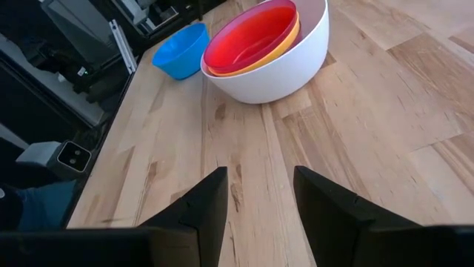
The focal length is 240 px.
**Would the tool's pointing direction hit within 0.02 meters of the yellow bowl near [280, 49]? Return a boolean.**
False

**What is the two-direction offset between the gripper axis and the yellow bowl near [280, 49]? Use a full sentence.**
To line the gripper up with the yellow bowl near [280, 49] in its own frame, it should move 0.030 meters right and 0.051 meters up.

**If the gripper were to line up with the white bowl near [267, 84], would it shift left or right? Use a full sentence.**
Compared with the jaws, the white bowl near [267, 84] is off to the right.

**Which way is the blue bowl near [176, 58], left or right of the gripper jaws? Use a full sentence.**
To bring the tool in line with the blue bowl near [176, 58], nudge it left.

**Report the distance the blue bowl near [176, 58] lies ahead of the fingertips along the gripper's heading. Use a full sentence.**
Along where the gripper points, the separation between its tips and the blue bowl near [176, 58] is 0.324 meters.

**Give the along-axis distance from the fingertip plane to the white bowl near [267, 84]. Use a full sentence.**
Looking down the gripper's axis, the fingertips are behind the white bowl near [267, 84] by 0.158 meters.

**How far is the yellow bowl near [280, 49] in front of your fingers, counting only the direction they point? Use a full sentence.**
In the pointing direction, the distance still to close between the jaws and the yellow bowl near [280, 49] is 0.155 meters.

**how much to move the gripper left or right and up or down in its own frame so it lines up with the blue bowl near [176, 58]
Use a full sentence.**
To center the blue bowl near [176, 58] on the tool axis, the gripper moves 0.115 meters left and 0.034 meters up.

